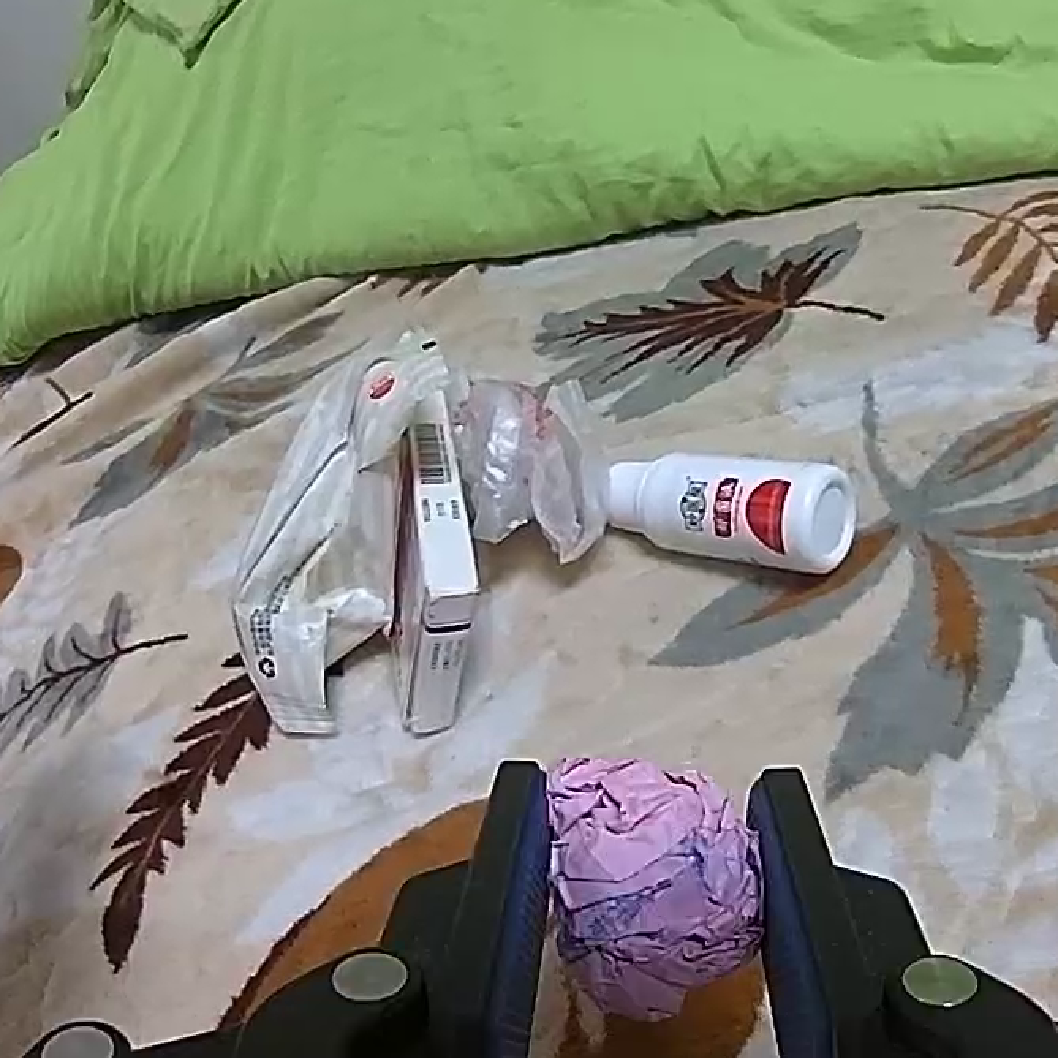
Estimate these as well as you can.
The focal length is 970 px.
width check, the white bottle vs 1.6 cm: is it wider yes
